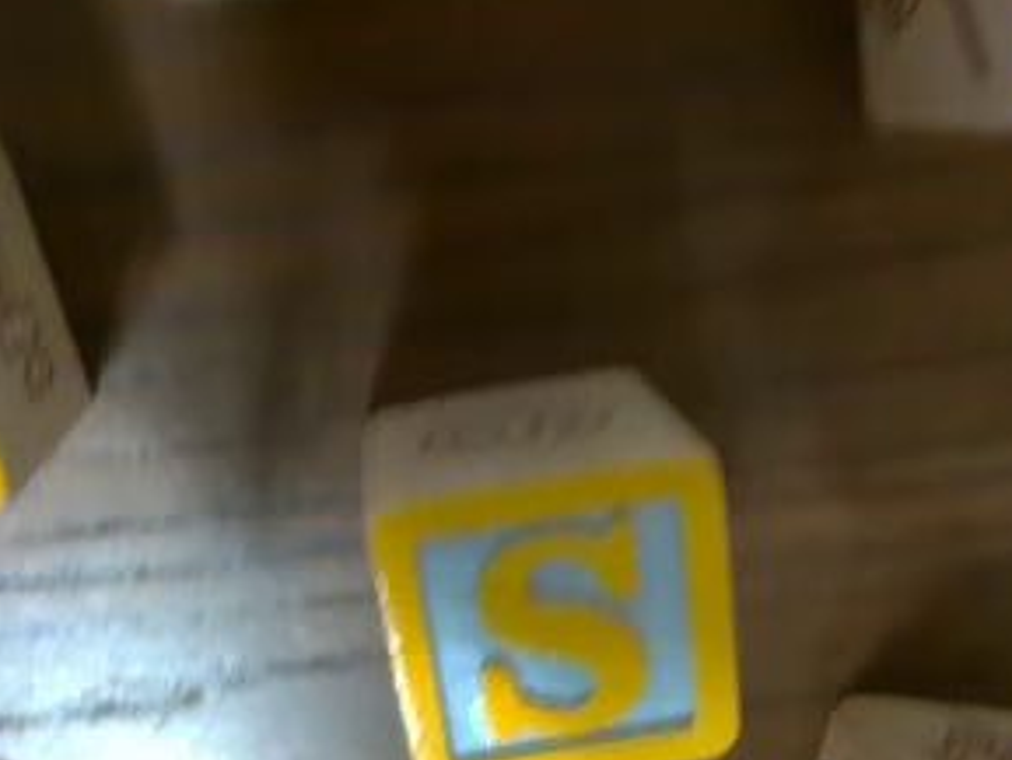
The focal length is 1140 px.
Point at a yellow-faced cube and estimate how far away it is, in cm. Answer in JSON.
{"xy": [541, 481], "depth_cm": 9.5}
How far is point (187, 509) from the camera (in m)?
0.126
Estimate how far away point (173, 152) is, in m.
0.113
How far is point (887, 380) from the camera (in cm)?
12.6
